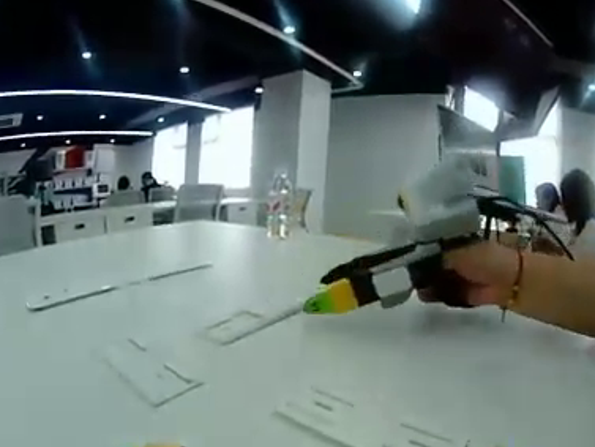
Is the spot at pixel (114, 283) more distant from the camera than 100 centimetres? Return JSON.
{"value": false}

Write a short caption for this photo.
Hand-held gripper over a white table

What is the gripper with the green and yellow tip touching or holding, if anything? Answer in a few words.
The end of a thin pale strip

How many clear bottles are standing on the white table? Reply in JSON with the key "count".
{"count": 1}

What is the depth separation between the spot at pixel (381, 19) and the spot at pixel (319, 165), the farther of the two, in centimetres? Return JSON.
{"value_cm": 156.9}

